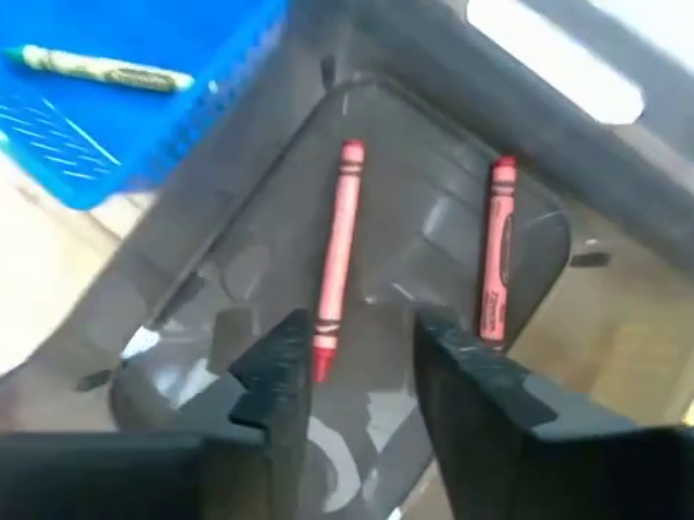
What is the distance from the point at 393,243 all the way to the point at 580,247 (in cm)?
7.3

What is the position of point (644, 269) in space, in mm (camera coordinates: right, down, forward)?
(108, 3, 175)

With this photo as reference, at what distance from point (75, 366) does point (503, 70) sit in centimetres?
16.6

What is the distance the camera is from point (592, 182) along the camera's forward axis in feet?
0.560

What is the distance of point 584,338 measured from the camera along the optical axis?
0.605ft

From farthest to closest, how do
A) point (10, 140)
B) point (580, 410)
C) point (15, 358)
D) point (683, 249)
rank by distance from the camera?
point (15, 358), point (683, 249), point (10, 140), point (580, 410)

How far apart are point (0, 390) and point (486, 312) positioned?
155mm

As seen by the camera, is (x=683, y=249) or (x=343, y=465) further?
(x=343, y=465)

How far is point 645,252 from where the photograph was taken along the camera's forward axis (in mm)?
173

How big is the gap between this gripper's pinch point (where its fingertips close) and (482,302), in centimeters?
8.7

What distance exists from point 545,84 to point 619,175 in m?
0.041

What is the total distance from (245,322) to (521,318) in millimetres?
109

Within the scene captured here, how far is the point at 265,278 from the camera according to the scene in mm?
187

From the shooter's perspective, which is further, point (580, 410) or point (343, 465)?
point (343, 465)

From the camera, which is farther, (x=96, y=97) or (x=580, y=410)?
(x=96, y=97)

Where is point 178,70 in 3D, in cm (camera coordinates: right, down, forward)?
(-6.9, -7.8, 18.9)

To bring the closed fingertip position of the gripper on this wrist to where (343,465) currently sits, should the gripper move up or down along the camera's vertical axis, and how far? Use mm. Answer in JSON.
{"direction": "down", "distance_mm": 62}

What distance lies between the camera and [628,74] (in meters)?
0.128

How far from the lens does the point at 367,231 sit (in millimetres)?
190

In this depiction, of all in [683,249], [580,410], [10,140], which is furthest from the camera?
[683,249]

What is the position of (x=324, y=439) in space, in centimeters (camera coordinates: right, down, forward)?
(-0.9, 7.0, 18.4)

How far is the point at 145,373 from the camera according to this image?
0.595 ft

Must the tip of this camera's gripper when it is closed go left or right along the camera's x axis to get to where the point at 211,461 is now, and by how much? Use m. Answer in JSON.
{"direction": "left", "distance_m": 0.016}

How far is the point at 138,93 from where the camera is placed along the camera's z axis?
187 millimetres

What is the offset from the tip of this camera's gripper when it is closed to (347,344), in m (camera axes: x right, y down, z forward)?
(-0.006, 0.016, 0.078)

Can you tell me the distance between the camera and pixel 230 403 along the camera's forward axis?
0.064m

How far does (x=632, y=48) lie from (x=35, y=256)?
0.214 m
